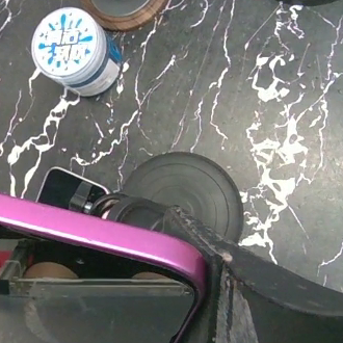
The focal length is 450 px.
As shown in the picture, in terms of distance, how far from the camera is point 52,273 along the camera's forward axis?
0.366ft

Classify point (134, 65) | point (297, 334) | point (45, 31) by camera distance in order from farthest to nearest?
point (134, 65) > point (45, 31) > point (297, 334)

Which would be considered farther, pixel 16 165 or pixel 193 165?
pixel 16 165

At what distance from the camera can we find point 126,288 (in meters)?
0.11

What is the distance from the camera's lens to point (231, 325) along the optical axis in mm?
92

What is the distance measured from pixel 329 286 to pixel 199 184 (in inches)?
5.18

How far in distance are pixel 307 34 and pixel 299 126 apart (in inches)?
3.13

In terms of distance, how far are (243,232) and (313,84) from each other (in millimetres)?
139

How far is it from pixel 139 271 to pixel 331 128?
1.104 feet

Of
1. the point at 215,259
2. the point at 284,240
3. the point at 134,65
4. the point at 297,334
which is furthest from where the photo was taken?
the point at 134,65

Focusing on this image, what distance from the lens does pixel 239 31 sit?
1.391 feet

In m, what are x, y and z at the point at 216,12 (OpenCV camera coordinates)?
(0.040, -0.147, 0.429)

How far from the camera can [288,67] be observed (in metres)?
0.41

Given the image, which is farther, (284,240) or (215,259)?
(284,240)

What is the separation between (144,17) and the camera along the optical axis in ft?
1.42

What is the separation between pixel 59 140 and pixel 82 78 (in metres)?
0.09

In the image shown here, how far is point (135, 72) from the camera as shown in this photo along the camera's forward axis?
43.8cm

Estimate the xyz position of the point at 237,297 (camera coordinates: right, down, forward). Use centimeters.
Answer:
(1.2, 2.4, 8.9)

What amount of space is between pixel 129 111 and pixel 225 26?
11.7 cm

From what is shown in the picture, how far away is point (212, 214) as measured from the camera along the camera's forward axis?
0.41 meters

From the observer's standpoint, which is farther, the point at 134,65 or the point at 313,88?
the point at 134,65

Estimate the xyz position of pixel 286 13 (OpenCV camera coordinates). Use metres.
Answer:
(0.098, -0.138, 0.419)

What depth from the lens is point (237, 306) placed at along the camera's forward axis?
89mm
